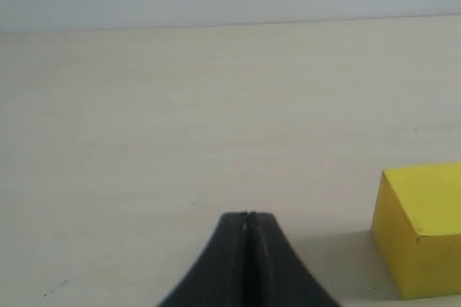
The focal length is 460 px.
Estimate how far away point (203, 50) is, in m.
0.60
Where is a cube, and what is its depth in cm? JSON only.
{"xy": [442, 230], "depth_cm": 26.5}
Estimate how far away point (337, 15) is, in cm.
67.1
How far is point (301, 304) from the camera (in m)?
0.08
